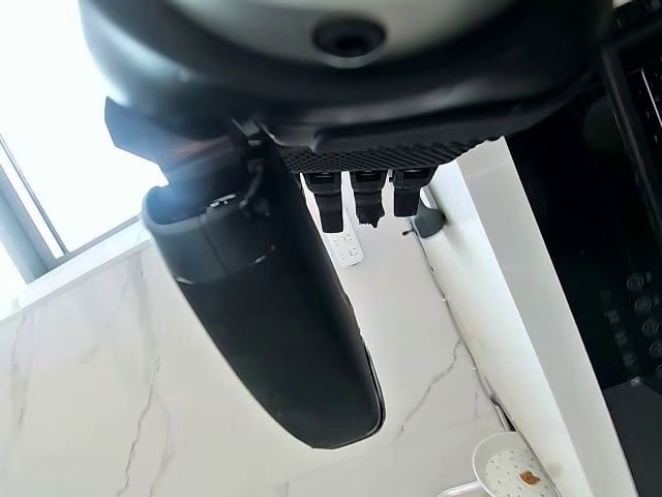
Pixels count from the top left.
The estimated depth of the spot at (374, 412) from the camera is 8 cm.
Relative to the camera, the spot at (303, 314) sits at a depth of 6 cm.
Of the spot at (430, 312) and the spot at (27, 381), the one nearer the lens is the spot at (430, 312).
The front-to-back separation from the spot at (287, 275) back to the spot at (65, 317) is 84 cm.
